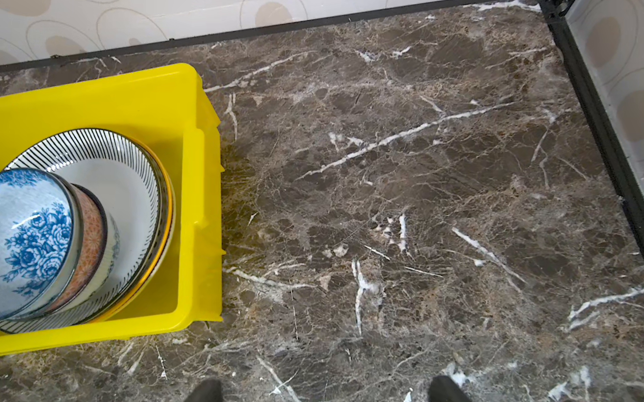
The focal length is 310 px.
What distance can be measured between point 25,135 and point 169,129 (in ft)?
0.52

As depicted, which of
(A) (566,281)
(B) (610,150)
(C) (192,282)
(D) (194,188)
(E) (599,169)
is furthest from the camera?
(B) (610,150)

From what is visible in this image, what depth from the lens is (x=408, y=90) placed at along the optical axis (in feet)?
1.34

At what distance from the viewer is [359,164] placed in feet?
1.25

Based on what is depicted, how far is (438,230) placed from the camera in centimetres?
34.2

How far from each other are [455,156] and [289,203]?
0.20 m

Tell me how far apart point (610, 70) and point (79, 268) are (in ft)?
2.09

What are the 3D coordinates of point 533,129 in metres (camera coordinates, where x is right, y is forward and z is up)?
(0.250, 0.372, 0.079)

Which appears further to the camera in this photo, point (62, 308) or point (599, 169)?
point (599, 169)

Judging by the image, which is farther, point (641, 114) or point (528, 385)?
point (641, 114)

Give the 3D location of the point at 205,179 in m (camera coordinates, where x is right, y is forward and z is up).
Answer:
(-0.104, 0.285, 0.017)

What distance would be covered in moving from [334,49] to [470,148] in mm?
222

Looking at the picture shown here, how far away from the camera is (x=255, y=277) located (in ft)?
1.12

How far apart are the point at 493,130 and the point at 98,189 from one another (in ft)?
1.51

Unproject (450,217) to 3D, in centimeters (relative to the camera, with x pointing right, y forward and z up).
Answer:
(14.2, 34.5, -1.8)

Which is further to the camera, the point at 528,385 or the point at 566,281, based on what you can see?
the point at 566,281

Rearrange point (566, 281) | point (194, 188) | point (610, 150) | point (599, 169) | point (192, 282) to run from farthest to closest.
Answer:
point (610, 150) > point (599, 169) > point (566, 281) > point (194, 188) > point (192, 282)

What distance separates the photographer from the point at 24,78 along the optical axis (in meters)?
0.48

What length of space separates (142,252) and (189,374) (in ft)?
0.41

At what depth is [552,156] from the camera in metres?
0.36

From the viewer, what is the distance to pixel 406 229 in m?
0.34

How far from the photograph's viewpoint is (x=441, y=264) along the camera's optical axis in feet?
1.08

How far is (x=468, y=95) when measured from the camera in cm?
39.8
